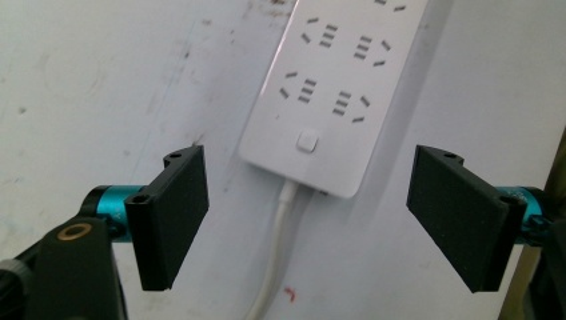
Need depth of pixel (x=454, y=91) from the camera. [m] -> I'd estimate 0.222 m.
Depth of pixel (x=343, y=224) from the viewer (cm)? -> Close to 22.0 cm.
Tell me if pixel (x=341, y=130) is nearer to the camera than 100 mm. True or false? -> false
